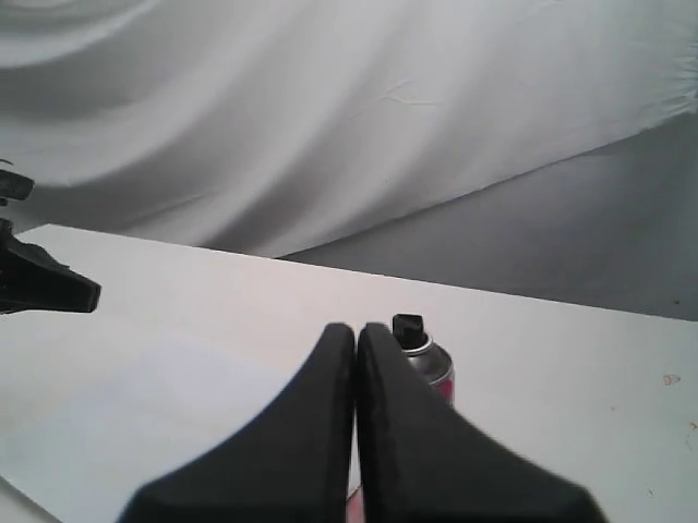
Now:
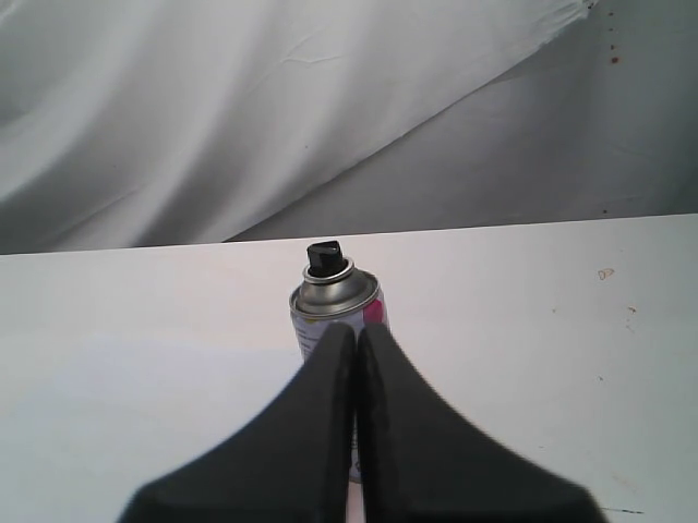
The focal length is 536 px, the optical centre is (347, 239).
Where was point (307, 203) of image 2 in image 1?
[375, 234]
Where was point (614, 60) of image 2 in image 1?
out of view
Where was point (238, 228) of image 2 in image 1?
[303, 245]
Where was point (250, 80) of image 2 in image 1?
[346, 110]
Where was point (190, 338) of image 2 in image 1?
[252, 354]
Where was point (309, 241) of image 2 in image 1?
[375, 278]
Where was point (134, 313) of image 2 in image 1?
[204, 316]
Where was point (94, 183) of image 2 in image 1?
[182, 178]
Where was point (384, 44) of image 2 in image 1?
[482, 99]
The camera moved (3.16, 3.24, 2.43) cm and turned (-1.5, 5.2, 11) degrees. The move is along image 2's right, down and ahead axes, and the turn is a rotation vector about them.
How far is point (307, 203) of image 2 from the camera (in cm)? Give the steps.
Match in image 1: (375, 234)
Lens distortion: small
With the camera's turn undone = (375, 234) rotated by (1.5, -5.2, -11) degrees = (324, 219)
Parallax in x = 324 − 307 = 17 px
Pixels from centre = 324 − 347 = -23 px
Depth = (focal length × move right − pixels from centre × move ahead) ÷ parallax = (536 × 3.16 − (-23) × 2.43) ÷ 17 = (1693.76 − (-55.89)) ÷ 17 = 1749.65 ÷ 17 = 102.9 cm
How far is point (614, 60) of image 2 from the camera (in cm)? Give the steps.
Match in image 1: out of view, so can't triangulate
Depth ≈ 83.0 cm
